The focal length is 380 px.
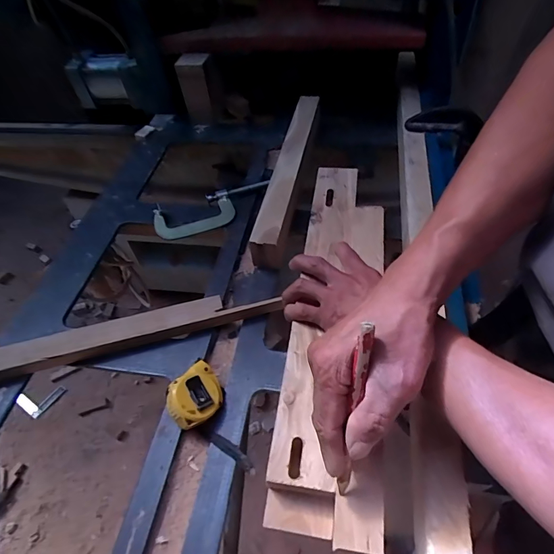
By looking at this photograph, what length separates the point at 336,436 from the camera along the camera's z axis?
27.1 centimetres

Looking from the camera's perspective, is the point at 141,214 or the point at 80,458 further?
the point at 80,458

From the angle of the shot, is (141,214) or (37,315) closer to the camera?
(37,315)

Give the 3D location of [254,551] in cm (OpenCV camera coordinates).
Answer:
(-6.0, 72.6, 101.7)

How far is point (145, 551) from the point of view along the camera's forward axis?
0.35 m

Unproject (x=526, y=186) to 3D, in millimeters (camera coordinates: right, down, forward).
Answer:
(179, -65, 275)

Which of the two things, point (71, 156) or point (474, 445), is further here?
point (71, 156)

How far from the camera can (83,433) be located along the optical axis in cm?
123.1

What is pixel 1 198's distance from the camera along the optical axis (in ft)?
5.78

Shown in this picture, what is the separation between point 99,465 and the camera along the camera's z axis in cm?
117.5

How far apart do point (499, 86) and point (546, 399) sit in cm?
194.1

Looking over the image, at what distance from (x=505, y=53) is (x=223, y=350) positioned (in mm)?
1907

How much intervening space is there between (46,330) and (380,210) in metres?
0.47

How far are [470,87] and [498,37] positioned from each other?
206 millimetres

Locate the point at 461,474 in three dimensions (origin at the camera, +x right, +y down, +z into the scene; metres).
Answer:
(0.153, 0.164, 0.319)

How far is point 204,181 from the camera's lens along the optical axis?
1.06 meters

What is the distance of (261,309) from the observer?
484mm

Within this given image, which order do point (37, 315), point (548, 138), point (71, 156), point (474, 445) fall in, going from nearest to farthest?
point (474, 445), point (548, 138), point (37, 315), point (71, 156)

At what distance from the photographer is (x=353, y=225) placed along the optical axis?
0.50 metres

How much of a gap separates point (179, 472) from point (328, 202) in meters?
0.38

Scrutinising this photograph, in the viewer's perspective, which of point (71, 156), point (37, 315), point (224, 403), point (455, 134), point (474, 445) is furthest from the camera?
point (71, 156)

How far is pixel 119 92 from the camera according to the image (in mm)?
841

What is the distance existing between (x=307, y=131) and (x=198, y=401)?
0.48 metres
